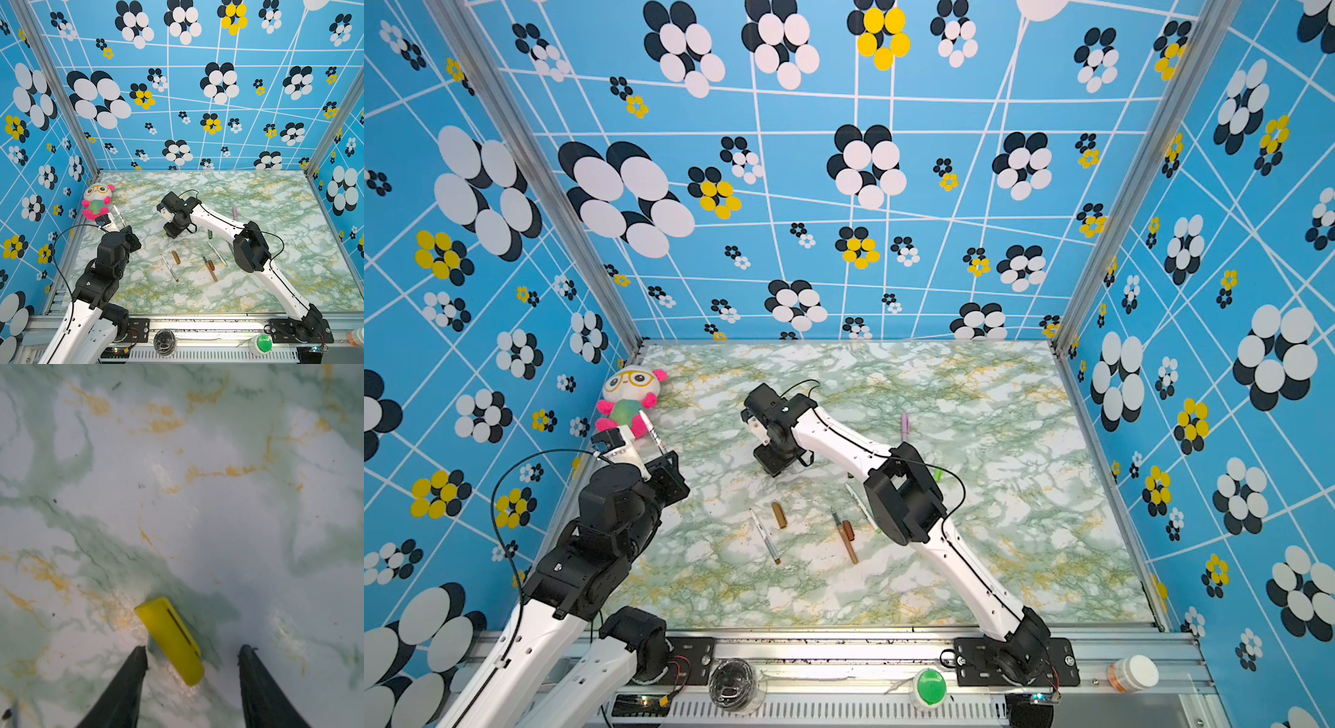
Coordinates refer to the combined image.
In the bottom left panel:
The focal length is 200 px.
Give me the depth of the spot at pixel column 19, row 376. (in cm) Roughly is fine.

10 cm

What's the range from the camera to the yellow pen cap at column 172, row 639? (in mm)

93 mm

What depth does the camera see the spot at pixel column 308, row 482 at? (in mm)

84 mm

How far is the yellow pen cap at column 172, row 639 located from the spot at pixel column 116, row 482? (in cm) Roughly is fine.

7 cm

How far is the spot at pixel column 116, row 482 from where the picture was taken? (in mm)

97 mm

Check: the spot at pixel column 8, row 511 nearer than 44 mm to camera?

no

